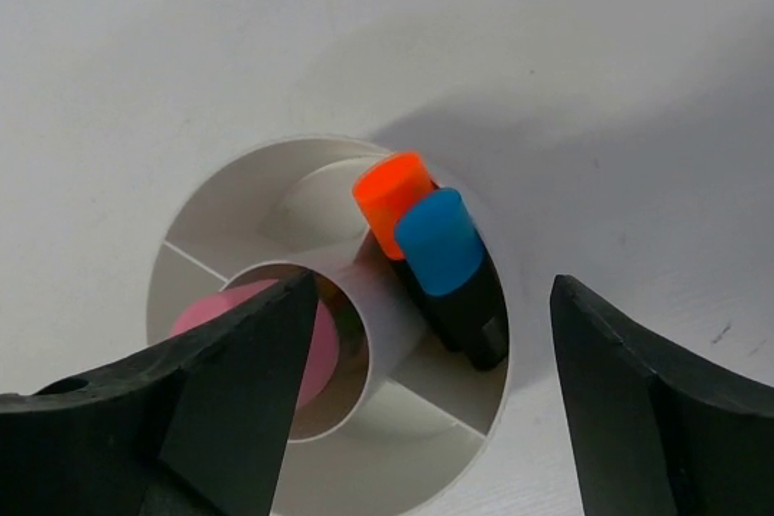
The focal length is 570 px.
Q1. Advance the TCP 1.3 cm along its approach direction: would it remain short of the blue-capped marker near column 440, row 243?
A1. yes

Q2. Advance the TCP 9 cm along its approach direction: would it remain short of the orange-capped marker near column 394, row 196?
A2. no

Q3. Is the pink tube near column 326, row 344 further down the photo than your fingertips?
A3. yes

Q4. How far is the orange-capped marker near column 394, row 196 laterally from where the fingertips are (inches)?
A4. 0.5 left

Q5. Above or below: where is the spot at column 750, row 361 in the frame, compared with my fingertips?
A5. below

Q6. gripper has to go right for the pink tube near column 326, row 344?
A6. no

